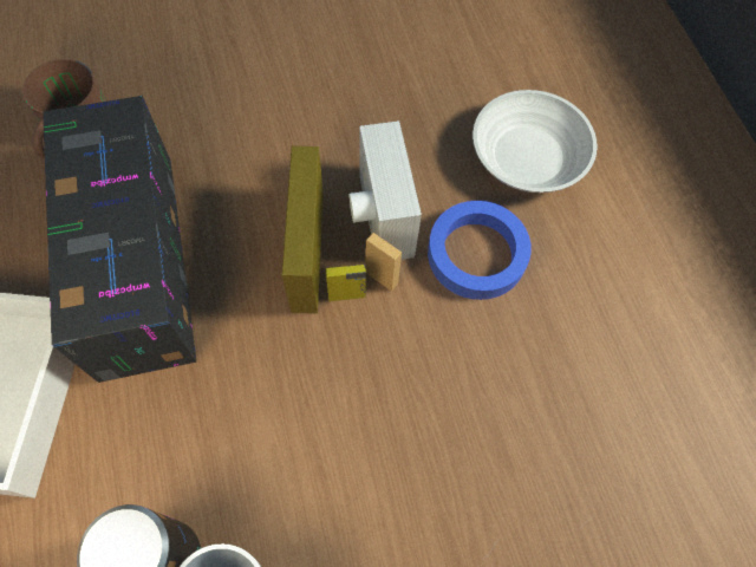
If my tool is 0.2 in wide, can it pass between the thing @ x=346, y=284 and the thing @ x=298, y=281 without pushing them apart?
Yes.
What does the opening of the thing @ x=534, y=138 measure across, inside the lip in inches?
5.1
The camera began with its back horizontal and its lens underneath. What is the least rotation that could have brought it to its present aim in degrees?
25
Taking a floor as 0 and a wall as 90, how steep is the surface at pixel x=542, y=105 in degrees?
53
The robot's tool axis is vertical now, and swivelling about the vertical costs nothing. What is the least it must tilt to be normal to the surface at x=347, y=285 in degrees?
90
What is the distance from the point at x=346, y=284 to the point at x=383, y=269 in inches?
1.6
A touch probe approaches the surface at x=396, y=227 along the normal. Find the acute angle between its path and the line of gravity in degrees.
90
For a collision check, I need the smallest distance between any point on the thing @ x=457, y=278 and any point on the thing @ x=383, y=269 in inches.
1.6
